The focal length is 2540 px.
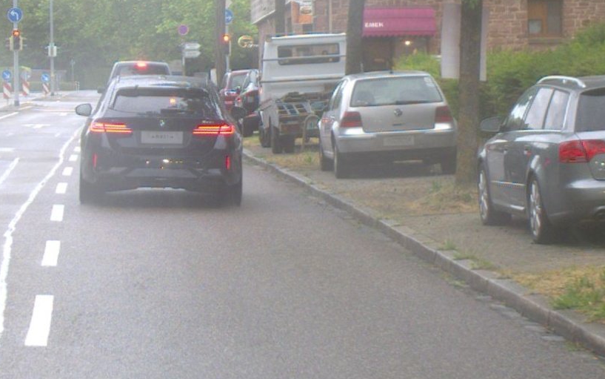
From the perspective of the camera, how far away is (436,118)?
34.7m

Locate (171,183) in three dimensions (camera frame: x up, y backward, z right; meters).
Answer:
(0.06, -28.59, -1.47)

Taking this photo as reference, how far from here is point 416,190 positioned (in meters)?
30.6

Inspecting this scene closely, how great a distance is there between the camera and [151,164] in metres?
28.3

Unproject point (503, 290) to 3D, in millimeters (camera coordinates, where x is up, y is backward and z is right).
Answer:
(-730, -18778, 1471)

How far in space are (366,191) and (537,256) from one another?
9.84 meters

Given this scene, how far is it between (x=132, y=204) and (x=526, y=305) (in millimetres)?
11816

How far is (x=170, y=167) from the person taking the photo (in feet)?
93.8

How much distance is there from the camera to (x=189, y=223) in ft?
83.2

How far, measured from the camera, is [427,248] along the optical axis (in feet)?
74.6

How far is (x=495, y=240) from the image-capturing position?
2232 cm

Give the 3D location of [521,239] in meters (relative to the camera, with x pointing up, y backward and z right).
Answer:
(-0.44, -22.29, 1.90)

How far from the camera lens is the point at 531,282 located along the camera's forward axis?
18296 mm

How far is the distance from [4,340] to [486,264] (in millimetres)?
6421

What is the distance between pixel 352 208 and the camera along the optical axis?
28.7 meters
